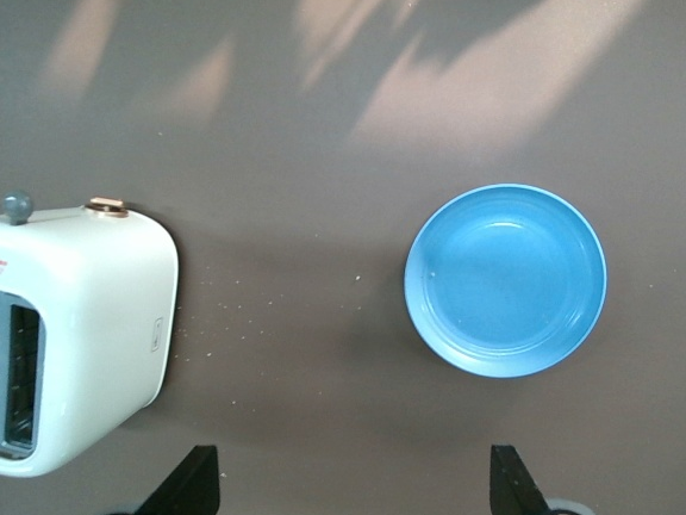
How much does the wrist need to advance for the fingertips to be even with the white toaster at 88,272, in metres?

About 0.213 metres

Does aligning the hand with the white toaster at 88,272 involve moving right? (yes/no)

No

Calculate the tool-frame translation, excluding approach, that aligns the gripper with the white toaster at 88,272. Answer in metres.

Left 0.231 metres; up 0.050 metres

